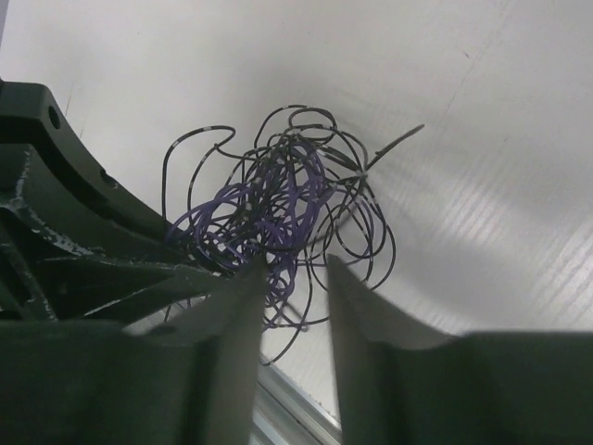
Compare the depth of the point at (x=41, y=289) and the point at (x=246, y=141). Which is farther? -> point at (x=246, y=141)
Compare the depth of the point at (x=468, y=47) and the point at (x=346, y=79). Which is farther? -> point at (x=346, y=79)
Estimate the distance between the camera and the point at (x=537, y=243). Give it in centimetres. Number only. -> 18.4
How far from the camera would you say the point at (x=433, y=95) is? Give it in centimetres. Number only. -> 21.0
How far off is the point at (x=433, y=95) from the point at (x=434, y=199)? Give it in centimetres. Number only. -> 6.0
